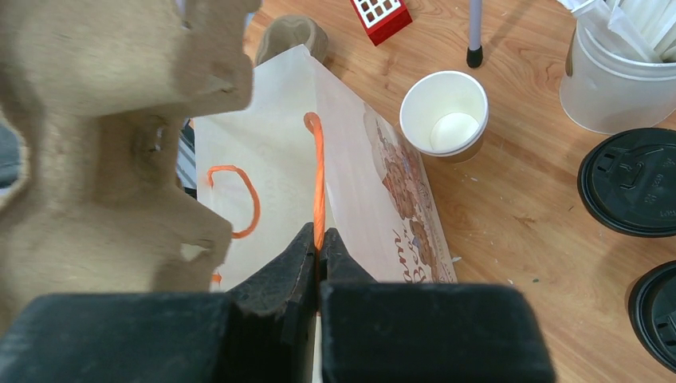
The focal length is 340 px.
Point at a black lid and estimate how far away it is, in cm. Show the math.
Position in the image: (627, 169)
Opposite edges: (626, 132), (626, 234)
Apparent size = 234 − 132 = 102 px
Physical size ≈ 8.3 cm
Distance = focal length × physical size / apparent size = 340 × 8.3 / 102 = 27.7 cm
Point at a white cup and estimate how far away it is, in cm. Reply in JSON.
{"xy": [444, 104], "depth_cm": 40.8}
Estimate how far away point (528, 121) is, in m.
0.406
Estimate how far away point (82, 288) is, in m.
0.101
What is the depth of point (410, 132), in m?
0.375
